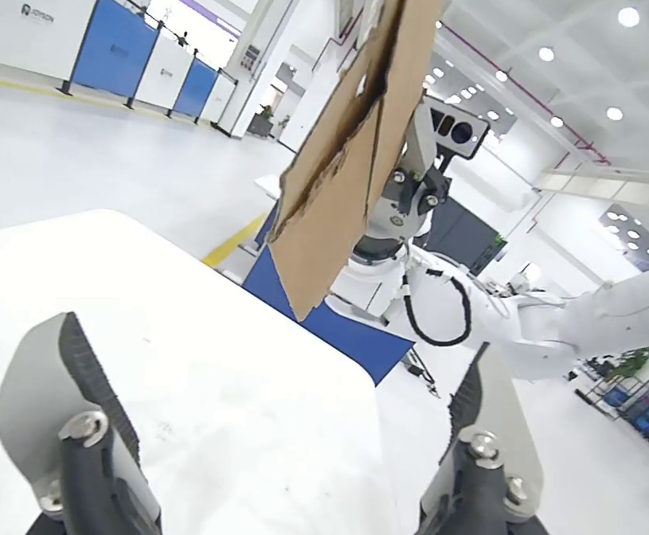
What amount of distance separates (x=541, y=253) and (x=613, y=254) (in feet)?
3.742

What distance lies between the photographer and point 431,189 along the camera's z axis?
30.5 cm

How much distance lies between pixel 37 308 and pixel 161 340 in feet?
0.455

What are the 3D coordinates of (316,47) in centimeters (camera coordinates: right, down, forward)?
(-15.7, -378.6, 719.1)

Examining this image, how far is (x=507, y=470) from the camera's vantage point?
8.3 cm

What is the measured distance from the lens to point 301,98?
726.6cm

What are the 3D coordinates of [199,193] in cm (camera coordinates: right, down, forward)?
(-117.7, -70.5, 364.6)

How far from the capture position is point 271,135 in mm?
7421

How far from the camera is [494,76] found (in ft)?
23.663

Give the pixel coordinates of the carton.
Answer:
(371, 110)

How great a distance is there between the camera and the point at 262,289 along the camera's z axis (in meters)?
1.228

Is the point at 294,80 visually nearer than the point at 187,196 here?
No

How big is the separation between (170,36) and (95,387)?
5.865m

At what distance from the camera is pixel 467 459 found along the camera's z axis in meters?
0.082

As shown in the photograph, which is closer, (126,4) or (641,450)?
(126,4)

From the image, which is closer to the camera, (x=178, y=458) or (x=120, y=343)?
(x=178, y=458)

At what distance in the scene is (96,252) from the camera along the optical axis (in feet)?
1.726

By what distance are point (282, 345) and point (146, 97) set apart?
528.0 centimetres
